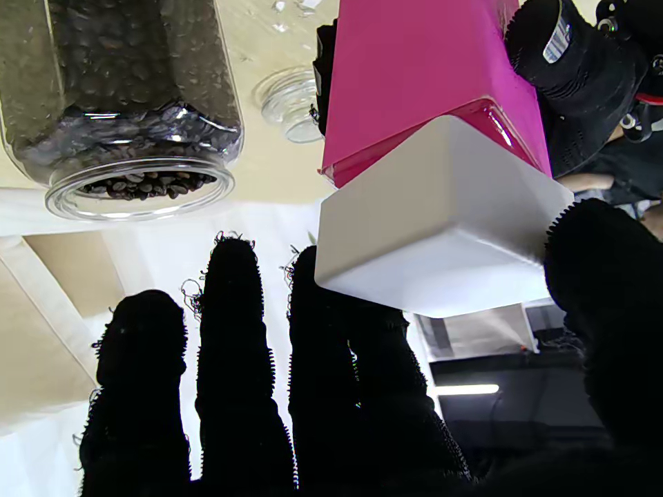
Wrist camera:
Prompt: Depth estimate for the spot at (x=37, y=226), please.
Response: 0.470 meters or so.

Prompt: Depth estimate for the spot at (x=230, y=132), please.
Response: 0.206 meters or so.

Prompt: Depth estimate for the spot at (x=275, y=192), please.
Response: 0.801 meters or so.

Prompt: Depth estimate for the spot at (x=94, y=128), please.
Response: 0.164 meters or so.

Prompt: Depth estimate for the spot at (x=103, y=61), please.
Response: 0.165 meters or so.

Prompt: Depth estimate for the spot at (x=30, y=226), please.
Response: 0.464 meters or so.

